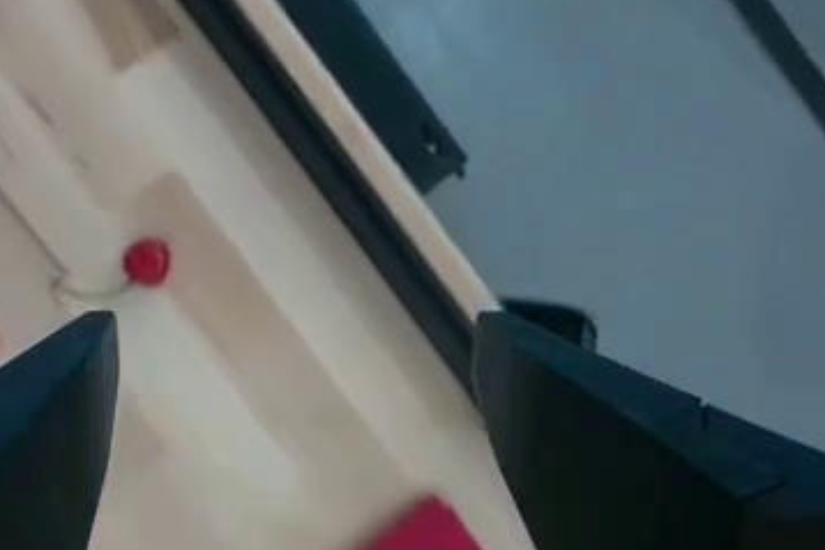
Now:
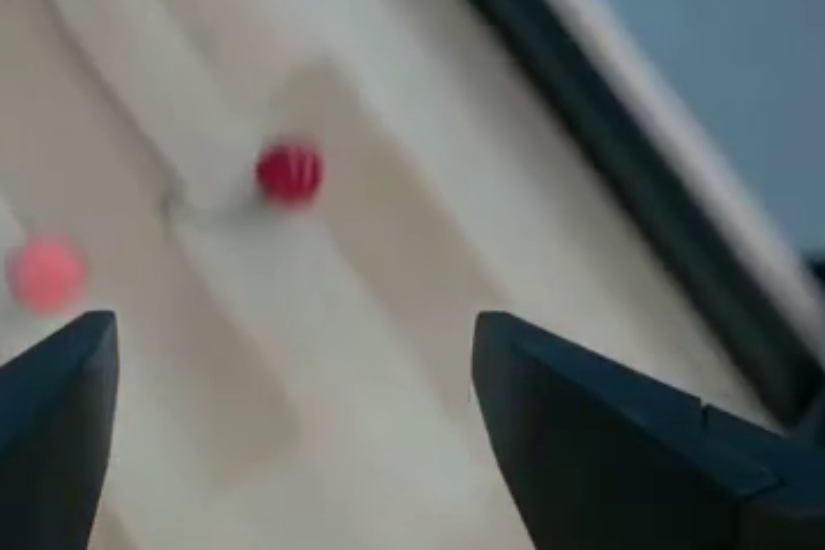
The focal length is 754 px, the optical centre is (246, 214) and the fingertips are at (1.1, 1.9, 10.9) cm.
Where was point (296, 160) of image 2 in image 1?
[151, 254]
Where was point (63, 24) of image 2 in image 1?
out of view
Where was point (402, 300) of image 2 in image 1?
[235, 354]
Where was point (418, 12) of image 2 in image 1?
[240, 141]
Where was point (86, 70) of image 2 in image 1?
out of view
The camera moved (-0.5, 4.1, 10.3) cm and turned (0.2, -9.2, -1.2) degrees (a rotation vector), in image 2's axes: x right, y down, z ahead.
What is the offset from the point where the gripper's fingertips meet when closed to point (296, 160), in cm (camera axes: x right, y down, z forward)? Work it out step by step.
Same point in image 1: (151, 254)
Lens distortion: small
With the camera's turn undone = (151, 254) rotated by (-0.2, 9.2, 1.2) degrees = (272, 256)
Parallax in y = 256 − 160 = 96 px
Pixels from centre = 256 − 214 = 42 px
Depth = (focal length × move down − pixels from centre × move ahead) ÷ parallax = (754 × 4.1 − 42 × 10.3) ÷ 96 = (3091.4 − 432.6) ÷ 96 = 2658.8 ÷ 96 = 27.7 cm
Right of the camera = (x − centre x) × depth ÷ focal length = (296 − 246) × 27.7 ÷ 754 = 1.8 cm
Down from the camera = (y − centre y) × depth ÷ focal length = (160 − 214) × 27.7 ÷ 754 = -2.0 cm
Offset = (right, down, depth) − fingertips = (1.8, -2.0, 27.7) − (1.1, 1.9, 10.9) = (0.7, -3.9, 16.8) cm
If I closed now, would that point be between the fingertips? no
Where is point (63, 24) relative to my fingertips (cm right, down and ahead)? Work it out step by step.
Same point in image 1: out of view, so can't triangulate
Depth by eye ≈ 28.5 cm
Right of the camera = (x − centre x) × depth ÷ focal length = (63 − 246) × 28.5 ÷ 754 = -6.9 cm
Down from the camera = (y − centre y) × depth ÷ focal length = (24 − 214) × 28.5 ÷ 754 = -7.2 cm
Offset = (right, down, depth) − fingertips = (-6.9, -7.2, 28.5) − (1.1, 1.9, 10.9) = (-8.0, -9.1, 17.6) cm
If I closed now, would that point be between the fingertips? no
